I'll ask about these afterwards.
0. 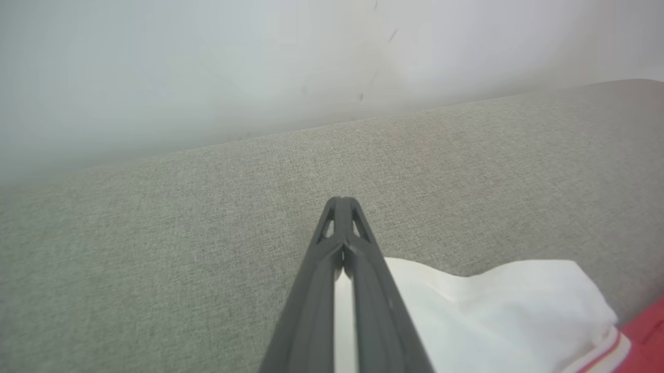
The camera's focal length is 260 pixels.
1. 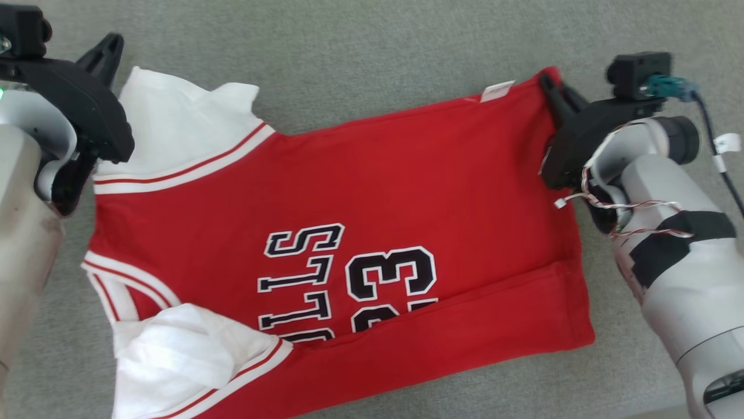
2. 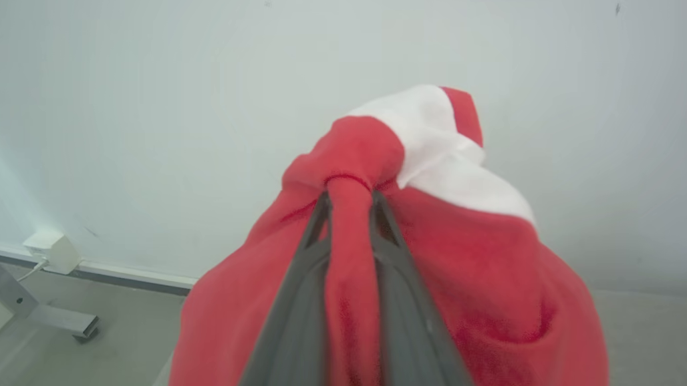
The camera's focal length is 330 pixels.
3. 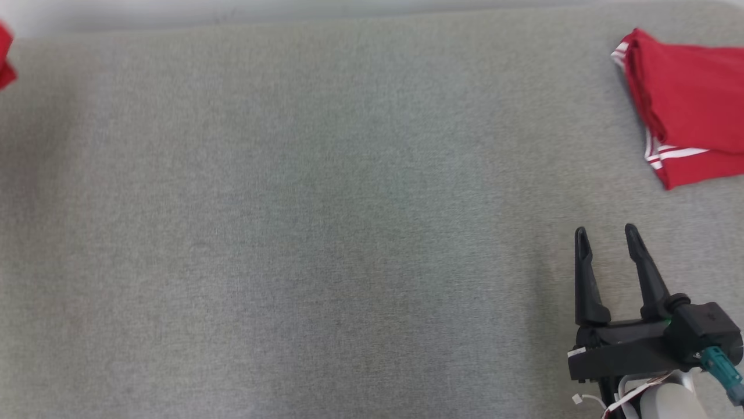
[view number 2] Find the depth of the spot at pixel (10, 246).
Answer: 76.7 centimetres
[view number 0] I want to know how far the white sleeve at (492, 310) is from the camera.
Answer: 13.0 centimetres
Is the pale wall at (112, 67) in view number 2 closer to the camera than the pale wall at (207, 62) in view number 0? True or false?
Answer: false
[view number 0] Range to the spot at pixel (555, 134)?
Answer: 26.6 centimetres
